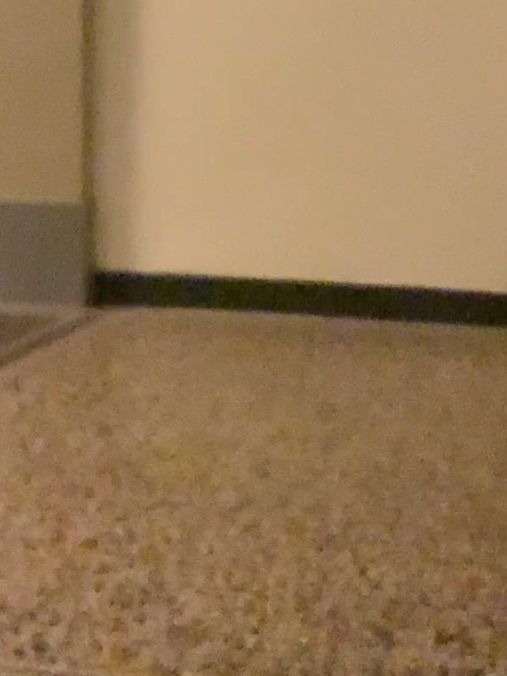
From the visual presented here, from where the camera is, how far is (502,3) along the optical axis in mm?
3353

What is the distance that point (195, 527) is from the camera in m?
2.04

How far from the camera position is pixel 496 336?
3.38 meters

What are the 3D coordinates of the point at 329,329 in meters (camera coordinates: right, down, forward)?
(0.19, -0.02, 3.41)

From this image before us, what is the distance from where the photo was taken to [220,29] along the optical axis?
11.7 feet

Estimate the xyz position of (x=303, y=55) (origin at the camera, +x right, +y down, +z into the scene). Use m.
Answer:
(0.13, -0.73, 3.51)

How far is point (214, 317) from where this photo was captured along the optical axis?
353 cm

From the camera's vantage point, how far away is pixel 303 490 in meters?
2.22

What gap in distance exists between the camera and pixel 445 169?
3.48 m

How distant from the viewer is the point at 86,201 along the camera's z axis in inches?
148

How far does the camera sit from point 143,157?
366 cm
